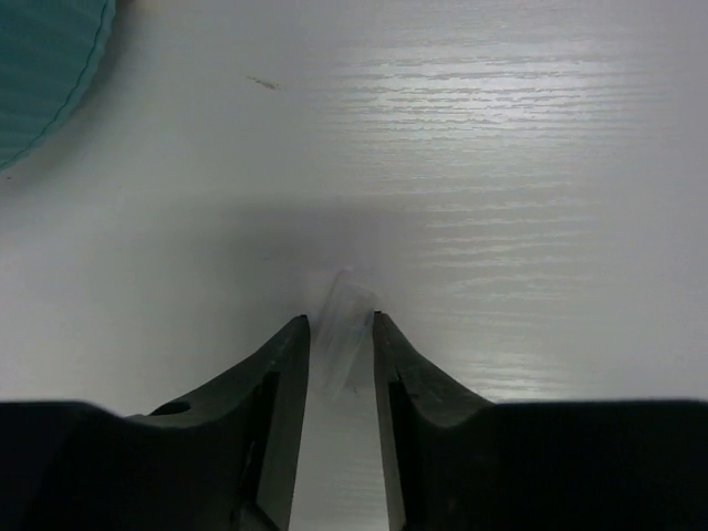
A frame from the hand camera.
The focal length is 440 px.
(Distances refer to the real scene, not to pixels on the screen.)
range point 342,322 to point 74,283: 9.6 cm
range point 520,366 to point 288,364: 8.9 cm
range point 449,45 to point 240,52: 6.5 cm
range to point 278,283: 15.0 cm
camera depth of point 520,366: 15.2 cm
